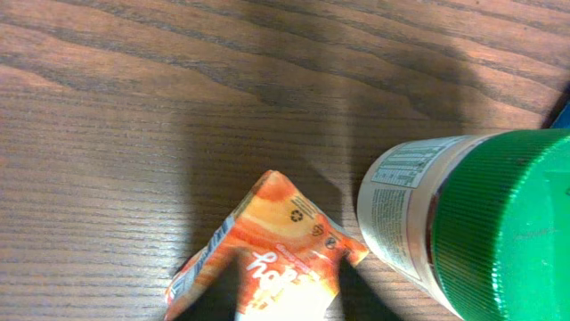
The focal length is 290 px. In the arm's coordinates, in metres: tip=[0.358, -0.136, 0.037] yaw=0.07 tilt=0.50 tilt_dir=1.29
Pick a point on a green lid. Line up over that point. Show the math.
Green lid: pixel (501, 230)
Where the gripper would land: (276, 248)
Offset right in the picture ≈ 0.047 m
Offset up in the picture ≈ 0.017 m
Picture right, in the arm's axes = (cos(yaw), sin(yaw)) = (cos(0.07), sin(0.07)) = (0.998, 0.070)
Picture up, in the arm's axes = (-sin(yaw), cos(yaw)) = (-0.070, 0.998)
Move = offset right * picture right + offset up * picture up = 0.047 * (0.998, 0.070) + 0.017 * (-0.070, 0.998) = (0.046, 0.020) m
Goal = tip + move = (0.358, -0.136) + (0.046, 0.020) = (0.404, -0.116) m
Length of the move = sqrt(0.046^2 + 0.020^2) = 0.050 m
Already lined up (within 0.02 m)? 0.050 >= 0.02, so no
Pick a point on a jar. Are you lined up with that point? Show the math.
Jar: pixel (464, 204)
Where the gripper would land: (276, 248)
Offset right in the picture ≈ 0.046 m
Offset up in the picture ≈ 0.022 m
Picture right, in the arm's axes = (cos(yaw), sin(yaw)) = (cos(0.07), sin(0.07)) = (0.998, 0.070)
Picture up, in the arm's axes = (-sin(yaw), cos(yaw)) = (-0.070, 0.998)
Move = offset right * picture right + offset up * picture up = 0.046 * (0.998, 0.070) + 0.022 * (-0.070, 0.998) = (0.044, 0.025) m
Goal = tip + move = (0.358, -0.136) + (0.044, 0.025) = (0.402, -0.111) m
Length of the move = sqrt(0.044^2 + 0.025^2) = 0.051 m
Lined up (within 0.02 m)? 0.051 >= 0.02, so no
